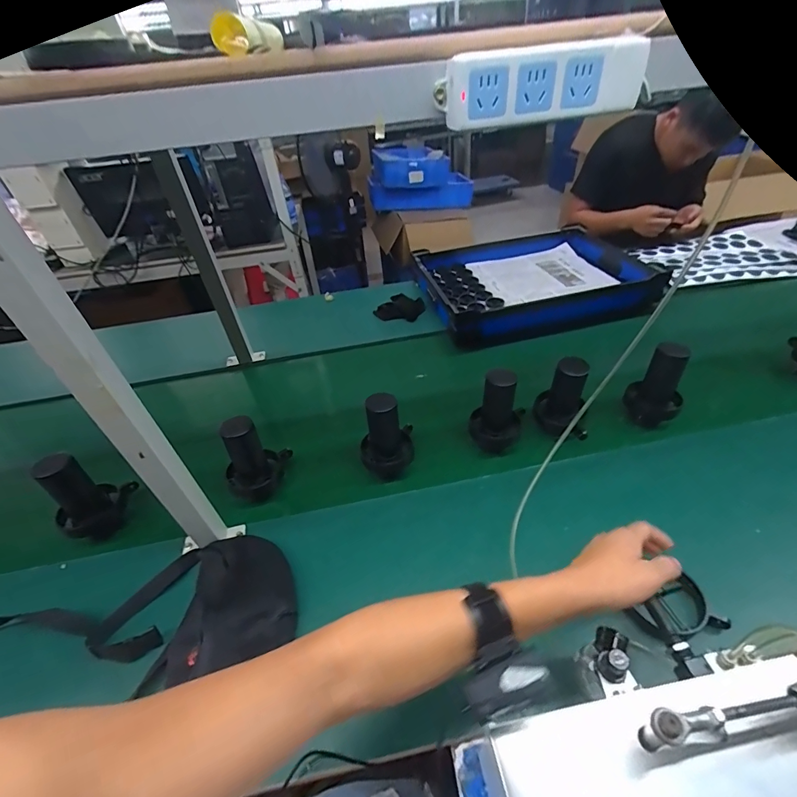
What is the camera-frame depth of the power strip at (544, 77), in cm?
34.9
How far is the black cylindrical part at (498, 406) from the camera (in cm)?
76.3
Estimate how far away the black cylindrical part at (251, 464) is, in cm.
71.0
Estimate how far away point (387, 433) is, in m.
0.678
